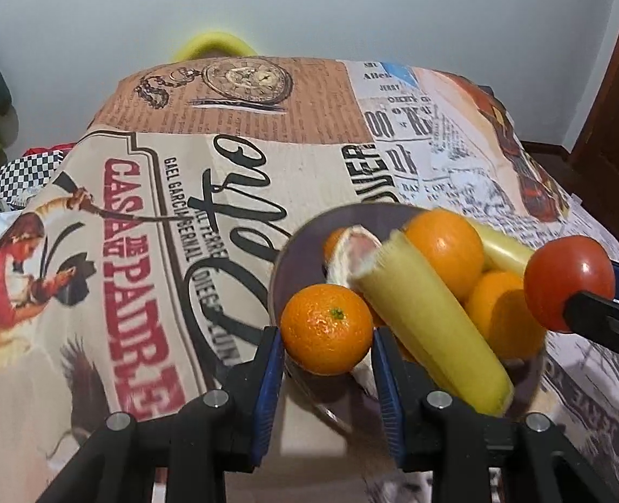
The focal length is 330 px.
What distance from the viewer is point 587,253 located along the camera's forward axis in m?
0.105

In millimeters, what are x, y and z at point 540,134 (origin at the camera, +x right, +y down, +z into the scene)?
(1402, -724, 1576)

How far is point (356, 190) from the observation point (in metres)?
0.315

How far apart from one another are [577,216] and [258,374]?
40.5 cm

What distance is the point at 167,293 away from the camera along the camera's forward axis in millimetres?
201

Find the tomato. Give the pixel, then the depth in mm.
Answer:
(569,281), 106 mm

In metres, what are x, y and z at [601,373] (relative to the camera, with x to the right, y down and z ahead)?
(0.242, 0.103, 0.181)

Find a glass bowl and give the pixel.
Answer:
[281, 276]

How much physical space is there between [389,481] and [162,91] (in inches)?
17.47

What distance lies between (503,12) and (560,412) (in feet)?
5.168

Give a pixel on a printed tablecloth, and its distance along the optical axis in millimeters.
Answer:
[140,238], 241 millimeters

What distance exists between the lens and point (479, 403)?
135mm

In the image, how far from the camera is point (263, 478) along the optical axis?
0.137 meters

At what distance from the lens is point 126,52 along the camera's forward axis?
886 mm

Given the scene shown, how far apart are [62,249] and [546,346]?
15.00 inches

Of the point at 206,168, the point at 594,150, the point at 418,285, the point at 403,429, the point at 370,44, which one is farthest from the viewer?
the point at 594,150

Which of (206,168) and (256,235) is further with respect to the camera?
(206,168)

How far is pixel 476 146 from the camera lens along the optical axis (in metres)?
0.355

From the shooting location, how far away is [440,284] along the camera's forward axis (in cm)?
14.8

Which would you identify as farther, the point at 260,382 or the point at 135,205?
the point at 135,205

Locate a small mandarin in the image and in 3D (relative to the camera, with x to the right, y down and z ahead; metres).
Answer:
(326, 328), at (0.006, 0.026, 0.108)
